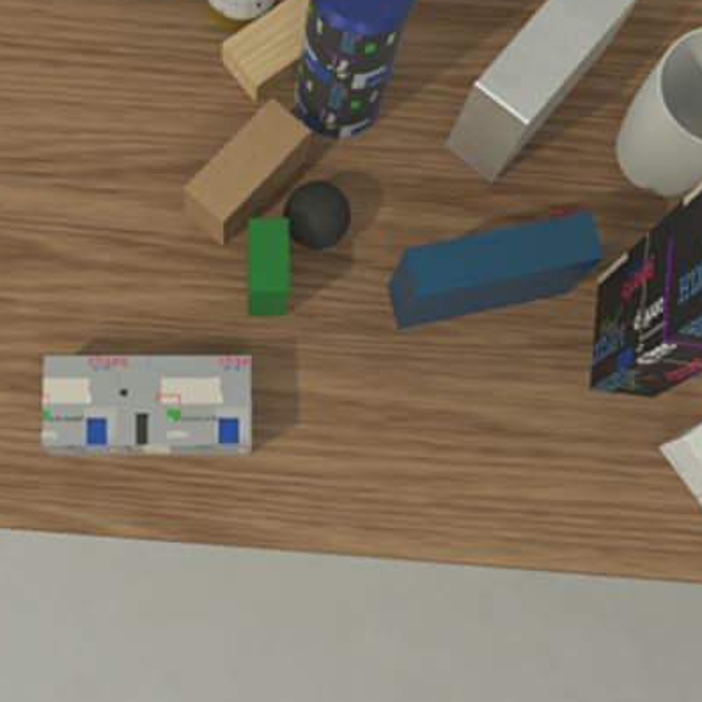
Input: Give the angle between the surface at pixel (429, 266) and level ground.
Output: 0 deg.
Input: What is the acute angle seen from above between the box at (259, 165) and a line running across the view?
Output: 49 deg.
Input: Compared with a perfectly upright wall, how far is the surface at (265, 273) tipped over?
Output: 90 deg.
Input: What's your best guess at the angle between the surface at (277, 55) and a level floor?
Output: 1 deg.
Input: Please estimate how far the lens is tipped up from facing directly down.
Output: 15 deg.
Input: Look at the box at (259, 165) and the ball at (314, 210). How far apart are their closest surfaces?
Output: 1.2 centimetres.
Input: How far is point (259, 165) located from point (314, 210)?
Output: 4.0 centimetres.
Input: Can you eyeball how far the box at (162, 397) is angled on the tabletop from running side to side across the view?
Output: 2 deg.
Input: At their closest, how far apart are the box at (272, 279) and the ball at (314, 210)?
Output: 0.3 centimetres.
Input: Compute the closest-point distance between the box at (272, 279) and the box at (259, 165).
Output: 1.1 centimetres.
